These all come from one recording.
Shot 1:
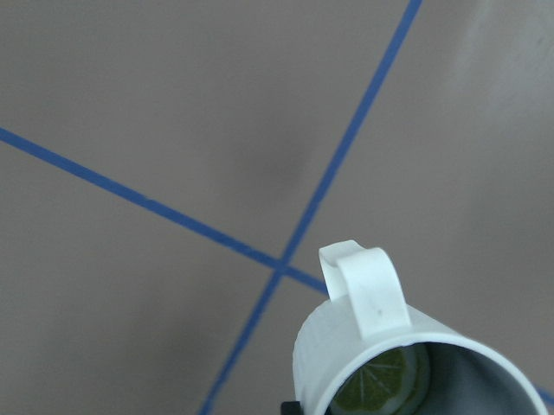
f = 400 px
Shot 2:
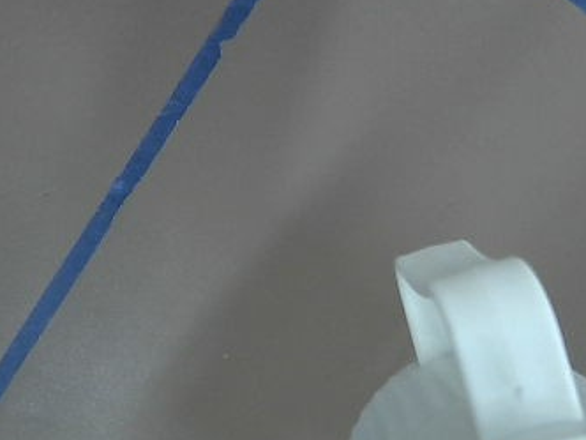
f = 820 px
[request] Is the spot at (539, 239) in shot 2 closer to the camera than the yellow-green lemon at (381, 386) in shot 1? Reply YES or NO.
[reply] NO
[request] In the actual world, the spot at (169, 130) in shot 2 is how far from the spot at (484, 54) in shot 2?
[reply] approx. 0.148 m
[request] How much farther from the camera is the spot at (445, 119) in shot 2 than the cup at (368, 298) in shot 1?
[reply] 0.239 m
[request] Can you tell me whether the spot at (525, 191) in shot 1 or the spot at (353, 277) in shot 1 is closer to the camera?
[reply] the spot at (353, 277) in shot 1
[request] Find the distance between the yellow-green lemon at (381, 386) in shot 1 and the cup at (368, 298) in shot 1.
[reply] approx. 0.071 m
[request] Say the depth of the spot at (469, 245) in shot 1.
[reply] approx. 0.378 m
